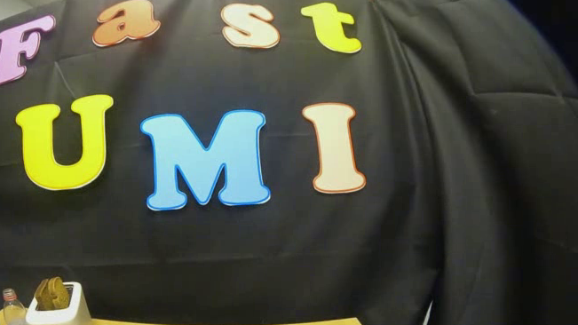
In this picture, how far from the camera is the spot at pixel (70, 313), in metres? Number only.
0.35
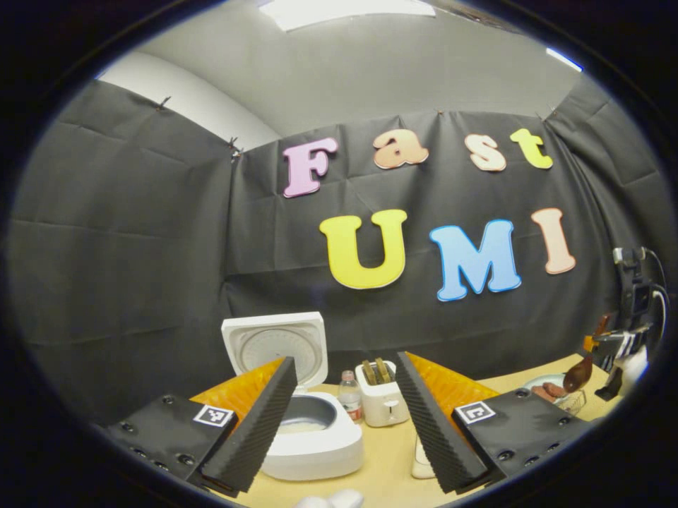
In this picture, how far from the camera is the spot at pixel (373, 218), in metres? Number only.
0.91
